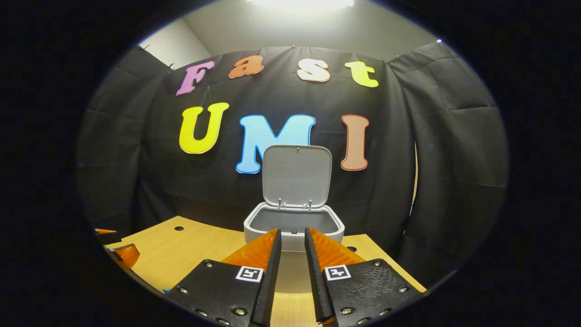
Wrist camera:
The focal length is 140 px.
how wide would u say the lid is
Answer in centimetres. Digits only. 19.0
